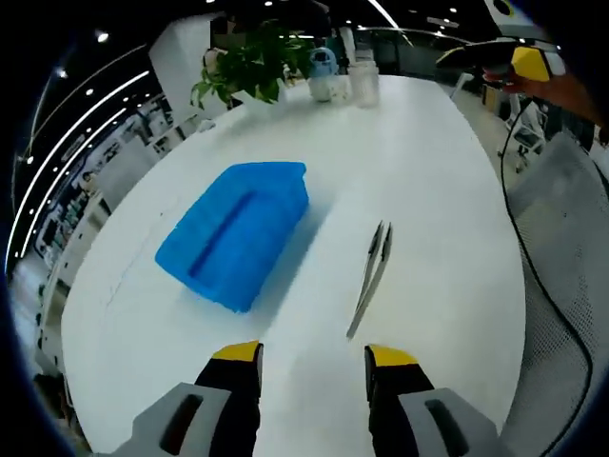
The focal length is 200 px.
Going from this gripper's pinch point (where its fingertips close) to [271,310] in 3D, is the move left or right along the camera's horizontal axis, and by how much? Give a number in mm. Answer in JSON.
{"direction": "left", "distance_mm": 42}

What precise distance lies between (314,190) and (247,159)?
203 millimetres

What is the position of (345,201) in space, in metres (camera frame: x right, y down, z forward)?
(0.038, -0.054, 0.235)

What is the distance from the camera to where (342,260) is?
0.19 meters

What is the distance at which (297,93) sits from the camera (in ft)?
2.47

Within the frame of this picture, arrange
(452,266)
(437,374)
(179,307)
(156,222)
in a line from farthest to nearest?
1. (156,222)
2. (179,307)
3. (452,266)
4. (437,374)

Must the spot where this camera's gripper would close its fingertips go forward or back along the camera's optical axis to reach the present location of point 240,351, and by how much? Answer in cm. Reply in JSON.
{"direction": "back", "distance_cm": 2.7}

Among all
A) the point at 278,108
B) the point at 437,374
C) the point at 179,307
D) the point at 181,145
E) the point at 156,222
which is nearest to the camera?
the point at 437,374

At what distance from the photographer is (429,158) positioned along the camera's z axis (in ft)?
0.86

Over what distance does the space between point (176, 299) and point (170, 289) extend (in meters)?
0.02

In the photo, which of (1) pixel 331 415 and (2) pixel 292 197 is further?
(2) pixel 292 197

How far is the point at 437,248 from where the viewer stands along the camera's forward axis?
17.4 cm

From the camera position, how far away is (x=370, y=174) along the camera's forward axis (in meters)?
0.26

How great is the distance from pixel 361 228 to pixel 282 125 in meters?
0.42

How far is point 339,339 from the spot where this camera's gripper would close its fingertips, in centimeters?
3.8

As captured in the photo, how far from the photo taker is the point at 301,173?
0.21m

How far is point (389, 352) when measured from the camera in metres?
0.09

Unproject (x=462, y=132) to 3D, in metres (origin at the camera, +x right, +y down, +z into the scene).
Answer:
(0.345, -0.264, 0.314)

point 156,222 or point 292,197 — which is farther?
point 156,222

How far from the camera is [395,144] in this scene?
0.987ft

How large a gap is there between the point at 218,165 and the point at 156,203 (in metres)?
0.19

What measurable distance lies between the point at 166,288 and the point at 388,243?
11.05 inches

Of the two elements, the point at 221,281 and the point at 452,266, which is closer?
the point at 221,281

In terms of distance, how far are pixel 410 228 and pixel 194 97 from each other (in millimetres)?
656

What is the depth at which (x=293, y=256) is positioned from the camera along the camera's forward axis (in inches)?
7.95

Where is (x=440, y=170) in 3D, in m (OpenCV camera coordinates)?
(0.187, -0.112, 0.241)

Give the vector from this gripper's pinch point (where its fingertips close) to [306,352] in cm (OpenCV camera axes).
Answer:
(-1.0, 2.7, 2.9)
